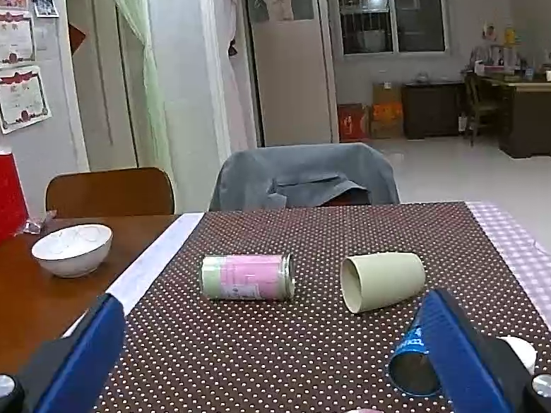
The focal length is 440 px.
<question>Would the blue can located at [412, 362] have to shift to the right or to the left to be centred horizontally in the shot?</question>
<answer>left</answer>
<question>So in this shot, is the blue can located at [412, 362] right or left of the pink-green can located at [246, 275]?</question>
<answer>right</answer>
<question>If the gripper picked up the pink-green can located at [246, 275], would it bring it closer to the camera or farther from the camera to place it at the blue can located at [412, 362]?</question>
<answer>closer</answer>
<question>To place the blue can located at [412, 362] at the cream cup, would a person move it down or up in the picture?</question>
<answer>up</answer>
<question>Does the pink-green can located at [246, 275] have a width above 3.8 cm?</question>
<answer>yes</answer>
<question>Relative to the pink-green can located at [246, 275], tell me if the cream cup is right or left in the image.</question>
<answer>right</answer>
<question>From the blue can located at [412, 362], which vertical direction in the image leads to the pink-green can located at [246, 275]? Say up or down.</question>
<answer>up</answer>
